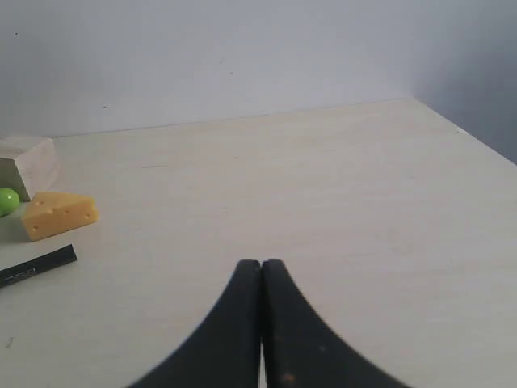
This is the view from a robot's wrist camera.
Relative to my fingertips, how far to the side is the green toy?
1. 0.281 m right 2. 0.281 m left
2. 0.281 m left
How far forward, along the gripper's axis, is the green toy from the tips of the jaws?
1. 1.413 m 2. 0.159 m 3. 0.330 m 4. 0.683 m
3. 0.330 m
